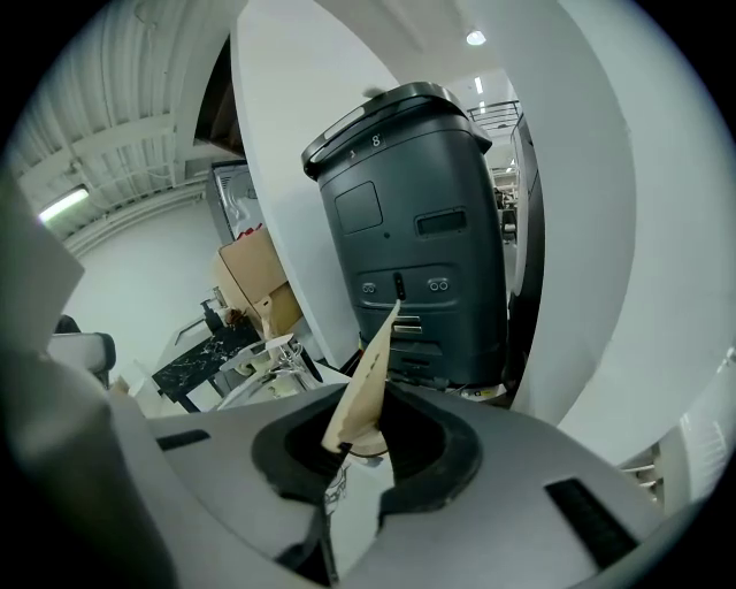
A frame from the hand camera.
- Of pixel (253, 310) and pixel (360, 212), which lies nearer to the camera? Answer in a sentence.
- Of pixel (253, 310) and pixel (360, 212), the lower depth value goes to pixel (360, 212).
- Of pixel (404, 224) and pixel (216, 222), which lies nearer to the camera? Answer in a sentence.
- Of pixel (404, 224) and pixel (216, 222), the lower depth value goes to pixel (404, 224).
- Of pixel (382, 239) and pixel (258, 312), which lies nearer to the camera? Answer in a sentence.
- Of pixel (382, 239) and pixel (258, 312), the lower depth value goes to pixel (382, 239).
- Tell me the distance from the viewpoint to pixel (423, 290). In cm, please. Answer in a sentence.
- The depth of pixel (423, 290) is 47.8 cm.
